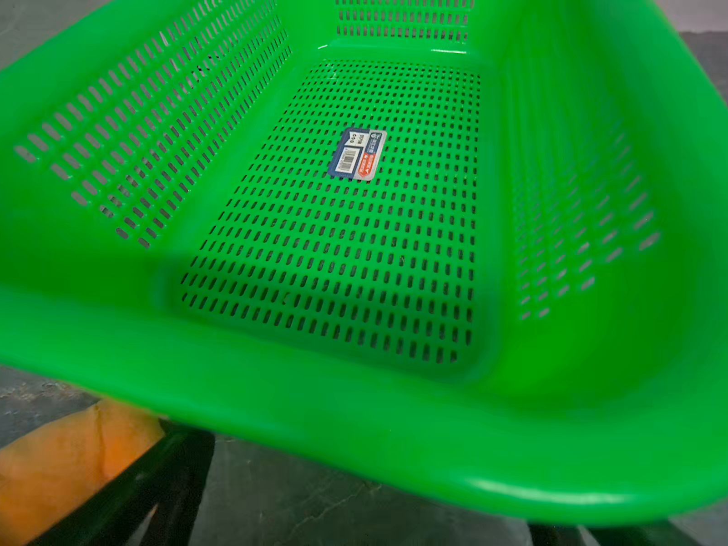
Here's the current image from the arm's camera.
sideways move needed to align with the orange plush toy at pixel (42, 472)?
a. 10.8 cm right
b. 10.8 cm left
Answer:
b
